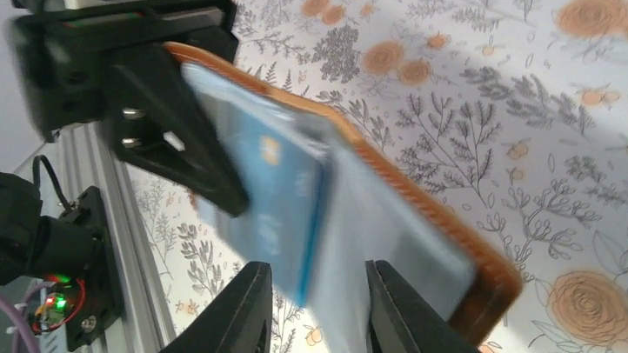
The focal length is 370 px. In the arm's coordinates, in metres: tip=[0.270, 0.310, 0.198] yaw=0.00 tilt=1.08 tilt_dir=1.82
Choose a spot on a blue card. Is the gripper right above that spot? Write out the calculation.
Blue card: at (273, 233)
Where the gripper would land: (453, 346)
Offset right in the picture ≈ -0.040 m
Offset up in the picture ≈ 0.031 m
Picture right, in the arm's axes = (cos(yaw), sin(yaw)) = (cos(0.00), sin(0.00)) = (1.000, 0.000)
Picture up, in the arm's axes = (-sin(yaw), cos(yaw)) = (0.000, 1.000)
Move = offset right × picture right + offset up × picture up = -0.040 × (1.000, 0.000) + 0.031 × (0.000, 1.000) = (-0.040, 0.031) m
New position = tip + move = (0.270, 0.310) + (-0.040, 0.031) = (0.230, 0.341) m
Length of the move = √((-0.040)² + 0.031²) = 0.051 m
Lined up (within 0.02 m)? 0.051 ≥ 0.02, so no
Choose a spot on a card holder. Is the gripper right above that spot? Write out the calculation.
Card holder: at (485, 300)
Where the gripper would land: (453, 346)
Offset right in the picture ≈ 0.037 m
Offset up in the picture ≈ -0.007 m (as if seen from straight overhead; perspective puts the point's pixel above the landing spot)
Picture right, in the arm's axes = (cos(yaw), sin(yaw)) = (cos(0.00), sin(0.00)) = (1.000, 0.000)
Picture up, in the arm's axes = (-sin(yaw), cos(yaw)) = (0.000, 1.000)
Move = offset right × picture right + offset up × picture up = 0.037 × (1.000, 0.000) + (-0.007) × (0.000, 1.000) = (0.037, -0.007) m
New position = tip + move = (0.270, 0.310) + (0.037, -0.007) = (0.307, 0.303) m
Length of the move = √(0.037² + (-0.007)²) = 0.038 m
Lined up (within 0.02 m)? 0.038 ≥ 0.02, so no
